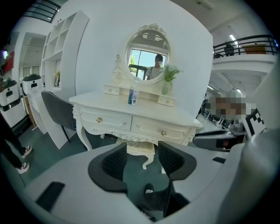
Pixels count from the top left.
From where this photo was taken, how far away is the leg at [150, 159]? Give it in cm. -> about 56.3 centimetres
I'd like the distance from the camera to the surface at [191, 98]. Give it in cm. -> about 73.1 centimetres
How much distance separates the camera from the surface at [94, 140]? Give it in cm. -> about 85.7 centimetres
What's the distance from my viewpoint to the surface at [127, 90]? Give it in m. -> about 0.648 metres
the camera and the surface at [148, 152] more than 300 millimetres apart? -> yes
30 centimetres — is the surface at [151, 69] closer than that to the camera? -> no
